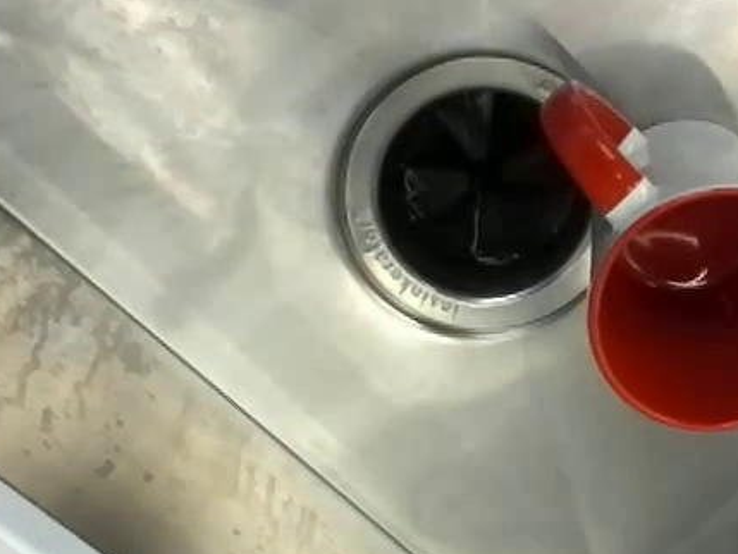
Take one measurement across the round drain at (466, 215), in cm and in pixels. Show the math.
True size ≈ 11.4 cm
Edge pixels: (434, 64), (492, 333)
Apparent size = sqrt((492 - 434)^2 + (333 - 64)^2) = 275 px
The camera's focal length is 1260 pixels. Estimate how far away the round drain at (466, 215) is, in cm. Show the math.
Distance from the camera = focal length * true size / apparent size = 1260 * 11.4 / 275 = 52.2 cm
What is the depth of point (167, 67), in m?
0.476
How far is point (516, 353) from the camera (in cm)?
54.8
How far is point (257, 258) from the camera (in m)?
0.518
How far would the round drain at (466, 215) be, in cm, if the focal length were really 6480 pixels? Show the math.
Distance from the camera = focal length * true size / apparent size = 6480 * 11.4 / 275 = 268.6 cm
